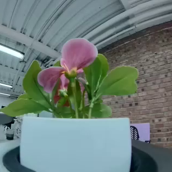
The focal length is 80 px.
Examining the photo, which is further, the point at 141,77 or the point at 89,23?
the point at 89,23

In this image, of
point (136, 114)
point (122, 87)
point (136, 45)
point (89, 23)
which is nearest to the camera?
point (122, 87)

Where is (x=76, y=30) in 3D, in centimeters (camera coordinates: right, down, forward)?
(-18.4, -123.9, 167.2)

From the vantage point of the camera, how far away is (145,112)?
3.078 feet

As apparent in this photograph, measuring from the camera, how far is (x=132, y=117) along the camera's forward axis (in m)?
1.01

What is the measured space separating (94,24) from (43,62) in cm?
184.2

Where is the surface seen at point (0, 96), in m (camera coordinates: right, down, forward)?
(-4.982, 0.472, 3.334)

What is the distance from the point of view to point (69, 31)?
167.5 cm

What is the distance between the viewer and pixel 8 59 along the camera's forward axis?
6.886 feet

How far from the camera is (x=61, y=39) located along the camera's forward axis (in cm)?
185.9

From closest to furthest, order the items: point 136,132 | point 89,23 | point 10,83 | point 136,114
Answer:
point 136,132 < point 136,114 < point 89,23 < point 10,83

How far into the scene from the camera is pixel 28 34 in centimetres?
154.8

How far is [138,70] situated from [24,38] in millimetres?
2360

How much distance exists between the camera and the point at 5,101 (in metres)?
3.47

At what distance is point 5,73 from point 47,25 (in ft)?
10.23

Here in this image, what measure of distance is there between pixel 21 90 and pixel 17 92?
435mm

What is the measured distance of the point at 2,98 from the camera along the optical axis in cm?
339.4

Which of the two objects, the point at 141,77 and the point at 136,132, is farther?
the point at 141,77

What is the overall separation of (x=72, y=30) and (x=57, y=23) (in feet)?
1.14

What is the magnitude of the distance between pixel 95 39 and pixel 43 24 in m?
1.02

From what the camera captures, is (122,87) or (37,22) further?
(37,22)

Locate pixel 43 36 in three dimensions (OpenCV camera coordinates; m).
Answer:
(-0.969, -1.222, 1.679)

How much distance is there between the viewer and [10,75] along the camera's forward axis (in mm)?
2951
